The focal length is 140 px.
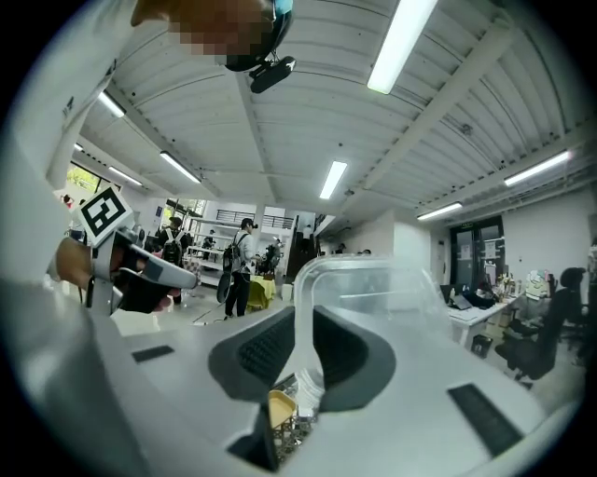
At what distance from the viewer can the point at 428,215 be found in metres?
2.602

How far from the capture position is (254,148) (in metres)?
1.920

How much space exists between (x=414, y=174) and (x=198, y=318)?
14.811ft

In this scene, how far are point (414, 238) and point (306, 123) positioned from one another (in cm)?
385.3

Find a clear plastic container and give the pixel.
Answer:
[372, 296]

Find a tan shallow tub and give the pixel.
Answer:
[281,407]

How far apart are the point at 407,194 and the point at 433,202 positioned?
33.86 inches

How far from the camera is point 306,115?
4.805 feet

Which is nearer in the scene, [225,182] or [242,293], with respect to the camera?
[242,293]

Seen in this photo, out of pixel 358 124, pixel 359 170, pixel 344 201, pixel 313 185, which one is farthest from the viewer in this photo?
pixel 344 201

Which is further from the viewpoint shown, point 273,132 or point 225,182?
point 225,182

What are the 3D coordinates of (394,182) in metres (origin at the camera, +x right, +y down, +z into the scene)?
(1.866, -1.137, 2.501)

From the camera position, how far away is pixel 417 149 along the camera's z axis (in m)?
1.560

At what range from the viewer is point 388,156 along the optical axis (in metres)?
1.811

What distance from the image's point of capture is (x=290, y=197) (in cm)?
398.4

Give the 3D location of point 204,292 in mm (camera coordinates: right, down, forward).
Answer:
(-2412, 1345, 2906)

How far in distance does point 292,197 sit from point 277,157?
1.654 metres

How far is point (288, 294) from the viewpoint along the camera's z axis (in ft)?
11.857

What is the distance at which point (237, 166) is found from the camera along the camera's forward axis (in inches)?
103.54
